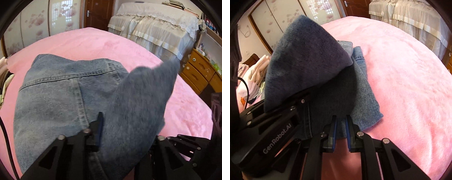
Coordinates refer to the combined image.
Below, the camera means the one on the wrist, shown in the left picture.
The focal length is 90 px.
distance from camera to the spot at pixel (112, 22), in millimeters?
Roughly 1214 millimeters.
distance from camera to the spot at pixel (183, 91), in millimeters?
Roughly 239 millimeters.
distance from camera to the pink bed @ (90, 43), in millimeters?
Roughly 430 millimeters.
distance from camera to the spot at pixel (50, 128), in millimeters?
Roughly 96 millimeters.
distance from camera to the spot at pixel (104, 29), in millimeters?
Roughly 2124 millimeters.
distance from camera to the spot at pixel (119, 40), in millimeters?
Roughly 488 millimeters.
